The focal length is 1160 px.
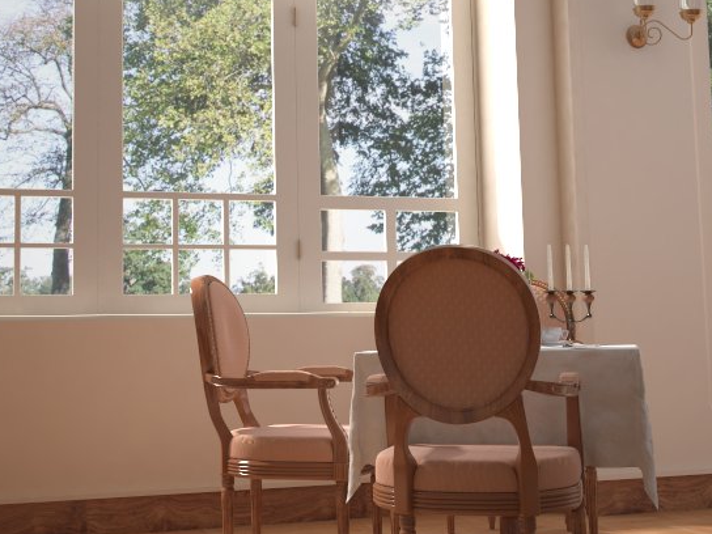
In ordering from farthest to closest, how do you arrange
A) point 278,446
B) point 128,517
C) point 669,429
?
point 669,429, point 128,517, point 278,446

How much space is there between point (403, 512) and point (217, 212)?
7.27 ft

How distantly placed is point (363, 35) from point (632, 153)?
1.24 m

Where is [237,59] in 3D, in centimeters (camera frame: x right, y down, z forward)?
(-50, -87, 480)

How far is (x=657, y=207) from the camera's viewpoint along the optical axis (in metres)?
4.88

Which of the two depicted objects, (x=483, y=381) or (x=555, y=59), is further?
(x=555, y=59)

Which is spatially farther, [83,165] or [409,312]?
[83,165]

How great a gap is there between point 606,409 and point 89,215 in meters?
2.29

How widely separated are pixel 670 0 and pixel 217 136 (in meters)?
2.01

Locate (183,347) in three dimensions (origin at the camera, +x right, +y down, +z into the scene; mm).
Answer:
(-667, 310, 4483)

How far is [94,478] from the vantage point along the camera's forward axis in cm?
433

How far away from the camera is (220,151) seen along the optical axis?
4748 mm

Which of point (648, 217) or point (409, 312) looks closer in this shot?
point (409, 312)

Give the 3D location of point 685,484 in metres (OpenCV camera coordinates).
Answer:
(1.33, 0.88, 4.83)

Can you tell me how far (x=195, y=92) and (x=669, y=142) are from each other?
78.4 inches

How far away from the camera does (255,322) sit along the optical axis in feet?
15.1

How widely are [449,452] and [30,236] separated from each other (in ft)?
7.24

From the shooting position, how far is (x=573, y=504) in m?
2.81

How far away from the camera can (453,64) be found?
5146 millimetres

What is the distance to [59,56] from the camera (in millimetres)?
4533

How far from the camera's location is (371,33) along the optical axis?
5.02 metres

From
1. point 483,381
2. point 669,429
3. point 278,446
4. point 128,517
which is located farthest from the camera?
point 669,429

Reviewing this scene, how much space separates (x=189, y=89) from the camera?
15.5ft
